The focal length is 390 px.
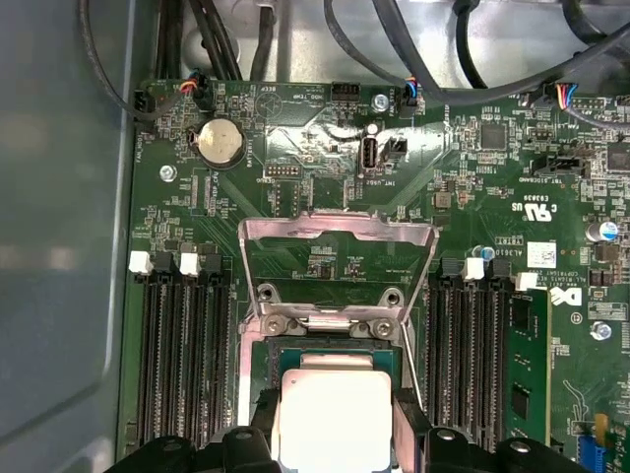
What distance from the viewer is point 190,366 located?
0.550 feet

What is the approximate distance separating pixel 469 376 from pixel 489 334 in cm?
2.0

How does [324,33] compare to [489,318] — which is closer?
[489,318]

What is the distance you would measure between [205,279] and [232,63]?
105 mm

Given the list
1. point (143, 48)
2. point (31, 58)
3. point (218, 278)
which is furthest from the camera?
point (143, 48)

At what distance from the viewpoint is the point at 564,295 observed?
0.172m

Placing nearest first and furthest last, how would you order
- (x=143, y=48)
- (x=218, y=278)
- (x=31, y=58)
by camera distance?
(x=31, y=58), (x=218, y=278), (x=143, y=48)

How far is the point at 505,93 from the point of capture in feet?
0.557

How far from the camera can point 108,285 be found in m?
0.163

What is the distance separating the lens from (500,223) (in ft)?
0.571

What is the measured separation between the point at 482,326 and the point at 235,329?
10.7 cm

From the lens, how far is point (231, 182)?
17.5cm

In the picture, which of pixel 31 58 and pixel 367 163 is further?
pixel 367 163

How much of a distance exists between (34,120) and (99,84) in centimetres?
4.1

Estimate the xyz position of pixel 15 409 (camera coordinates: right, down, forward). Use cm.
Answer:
(-8.8, 5.0, 11.4)

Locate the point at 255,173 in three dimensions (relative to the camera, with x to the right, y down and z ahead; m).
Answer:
(-0.026, -0.030, 0.175)

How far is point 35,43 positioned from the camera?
0.386 feet

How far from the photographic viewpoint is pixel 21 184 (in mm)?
114

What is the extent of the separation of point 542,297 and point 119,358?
0.569 ft

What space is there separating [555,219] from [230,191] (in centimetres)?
14.6

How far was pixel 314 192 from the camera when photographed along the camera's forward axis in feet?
0.573

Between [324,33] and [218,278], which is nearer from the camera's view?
[218,278]

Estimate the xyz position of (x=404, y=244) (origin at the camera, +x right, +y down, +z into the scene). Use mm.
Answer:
(40, 2, 173)
